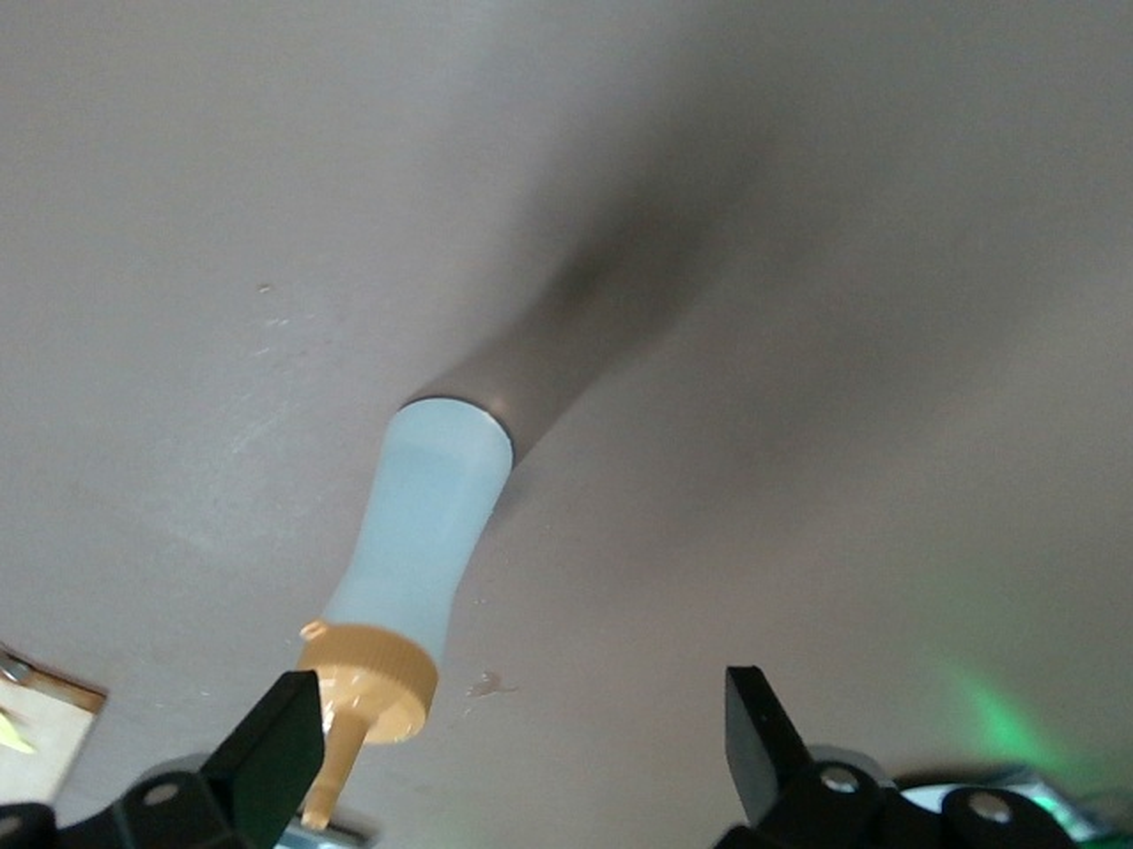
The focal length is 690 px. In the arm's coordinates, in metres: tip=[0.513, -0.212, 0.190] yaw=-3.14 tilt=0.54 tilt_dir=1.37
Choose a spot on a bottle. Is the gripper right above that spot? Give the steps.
Bottle: at (425, 531)
Spot straight below the gripper: (592, 301)
Error right in the image ≈ -0.067 m
Error up in the image ≈ -0.075 m
Image right, in the arm's axes = (cos(yaw), sin(yaw)) = (cos(-3.14), sin(-3.14)) = (-1.000, -0.002)
Image up, in the arm's axes = (-sin(yaw), cos(yaw)) = (0.002, -1.000)
Move = error right · image right + error up · image up = -0.067 · (-1.000, -0.002) + (-0.075) · (0.002, -1.000) = (0.067, 0.075) m
Target = tip + move = (0.513, -0.212) + (0.067, 0.075) = (0.580, -0.137) m
Distance to move = √(0.067² + 0.075²) = 0.101 m
Lined up (within 0.02 m)? 0.101 ≥ 0.02, so no
